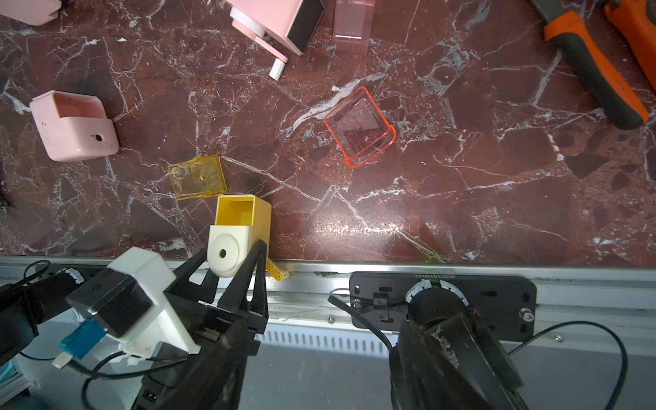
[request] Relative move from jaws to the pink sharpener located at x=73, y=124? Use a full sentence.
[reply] The end effector reaches the pink sharpener located at x=73, y=124 with its fingertips after moving 32.1 centimetres to the left, 3.9 centimetres up and 24.0 centimetres forward.
